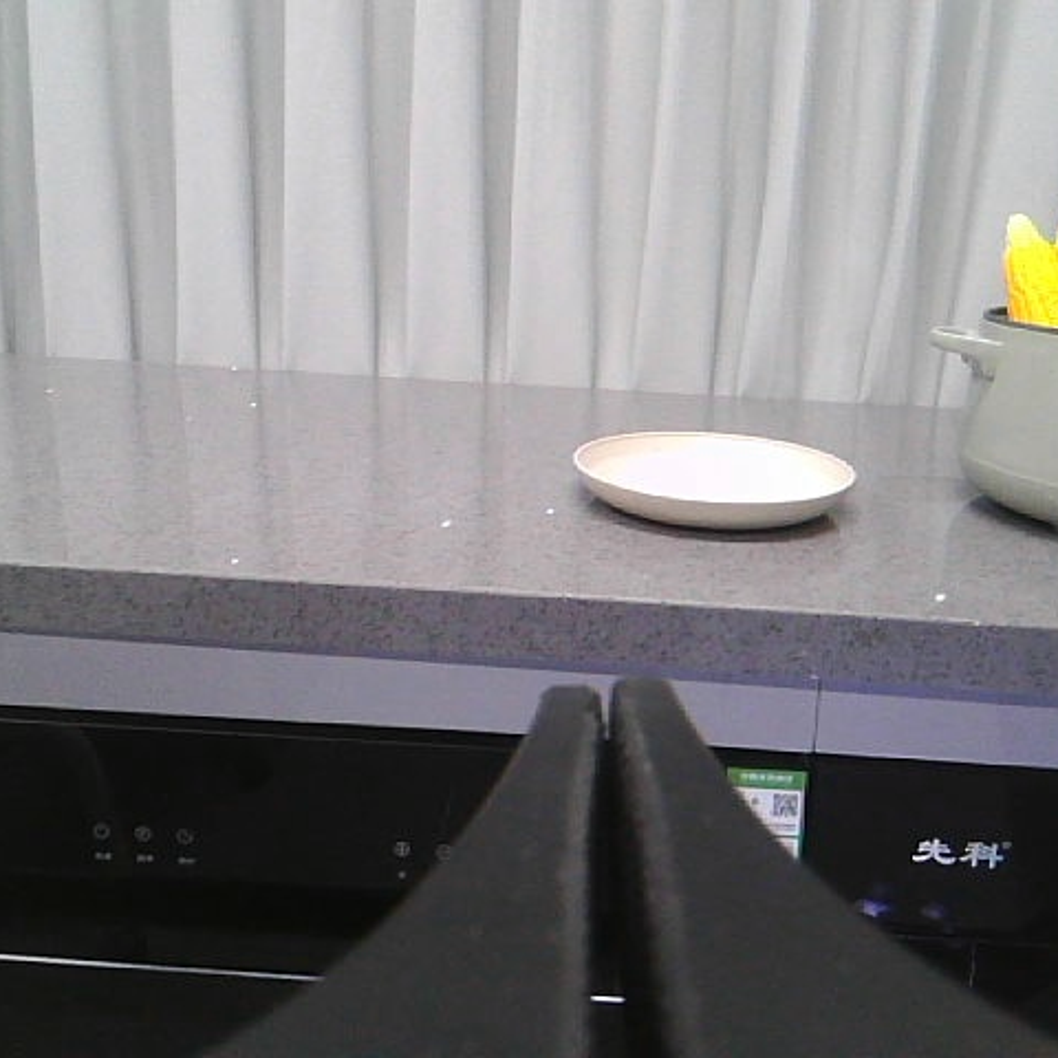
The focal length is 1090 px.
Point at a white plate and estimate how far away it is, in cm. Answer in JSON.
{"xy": [682, 479], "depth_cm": 80.5}
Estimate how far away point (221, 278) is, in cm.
120.2
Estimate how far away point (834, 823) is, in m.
0.622
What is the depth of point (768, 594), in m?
0.599
